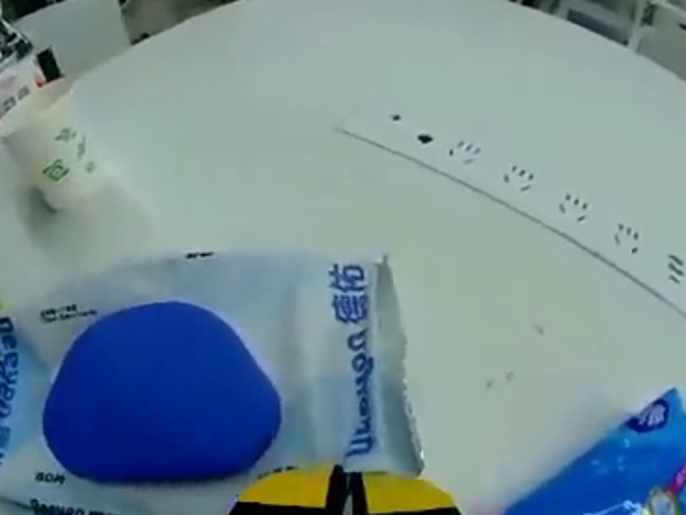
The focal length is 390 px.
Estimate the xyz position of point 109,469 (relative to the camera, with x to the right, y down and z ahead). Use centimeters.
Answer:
(-9.3, 8.1, 11.9)

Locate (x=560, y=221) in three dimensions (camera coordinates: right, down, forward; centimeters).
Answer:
(13.9, -2.6, 22.6)

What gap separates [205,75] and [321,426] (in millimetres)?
378

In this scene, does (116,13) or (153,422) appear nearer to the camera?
(153,422)

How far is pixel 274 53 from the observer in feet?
1.309

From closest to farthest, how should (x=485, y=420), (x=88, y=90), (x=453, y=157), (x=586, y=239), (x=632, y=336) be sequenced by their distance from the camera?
(x=485, y=420) → (x=632, y=336) → (x=586, y=239) → (x=453, y=157) → (x=88, y=90)

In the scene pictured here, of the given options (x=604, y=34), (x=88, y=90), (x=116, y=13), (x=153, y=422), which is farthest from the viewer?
(x=604, y=34)

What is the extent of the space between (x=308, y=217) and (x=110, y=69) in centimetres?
44.4

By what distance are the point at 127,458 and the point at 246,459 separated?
0.049 meters

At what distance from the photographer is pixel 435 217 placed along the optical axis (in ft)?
0.747

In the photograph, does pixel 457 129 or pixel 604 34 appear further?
pixel 604 34

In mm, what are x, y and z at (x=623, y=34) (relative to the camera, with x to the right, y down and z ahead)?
(1518, -1260, 1486)

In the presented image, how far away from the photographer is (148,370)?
0.141 metres

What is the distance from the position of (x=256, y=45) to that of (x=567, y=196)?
1.246 feet

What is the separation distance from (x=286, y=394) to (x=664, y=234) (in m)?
0.282

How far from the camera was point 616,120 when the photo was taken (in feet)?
1.051

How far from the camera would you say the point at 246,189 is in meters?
0.248

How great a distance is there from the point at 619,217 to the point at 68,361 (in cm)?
34.2

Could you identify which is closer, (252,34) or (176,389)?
(176,389)

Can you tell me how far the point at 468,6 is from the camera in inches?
21.82

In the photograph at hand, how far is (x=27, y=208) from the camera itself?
0.260m

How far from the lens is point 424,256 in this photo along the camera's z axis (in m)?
0.209

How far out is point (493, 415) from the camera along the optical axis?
6.06 inches
